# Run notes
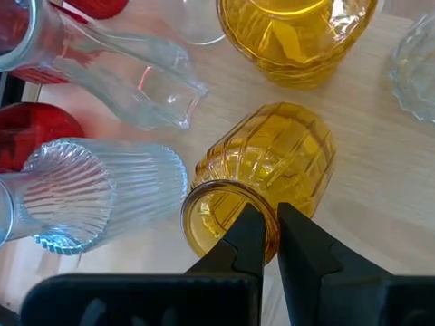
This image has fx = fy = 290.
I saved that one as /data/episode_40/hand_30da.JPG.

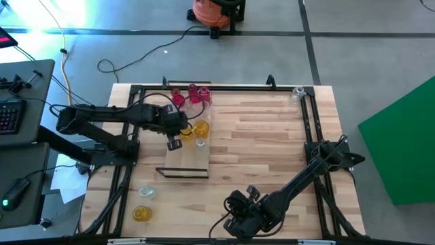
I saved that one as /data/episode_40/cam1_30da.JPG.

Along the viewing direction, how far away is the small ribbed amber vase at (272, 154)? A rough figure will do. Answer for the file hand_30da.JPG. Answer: 11 centimeters
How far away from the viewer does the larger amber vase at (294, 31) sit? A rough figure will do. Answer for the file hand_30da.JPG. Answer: 11 centimeters
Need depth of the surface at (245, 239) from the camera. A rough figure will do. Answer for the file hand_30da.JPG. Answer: 7 centimeters
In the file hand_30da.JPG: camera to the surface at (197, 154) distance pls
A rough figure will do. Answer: 22 centimeters
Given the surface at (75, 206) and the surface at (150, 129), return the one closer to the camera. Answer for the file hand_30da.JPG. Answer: the surface at (75, 206)
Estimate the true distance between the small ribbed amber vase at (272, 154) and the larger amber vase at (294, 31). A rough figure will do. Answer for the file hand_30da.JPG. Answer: 5 centimeters
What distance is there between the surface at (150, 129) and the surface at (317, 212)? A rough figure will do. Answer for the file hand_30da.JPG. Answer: 14 centimeters
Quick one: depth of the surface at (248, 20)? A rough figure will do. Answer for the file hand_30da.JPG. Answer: 12 centimeters
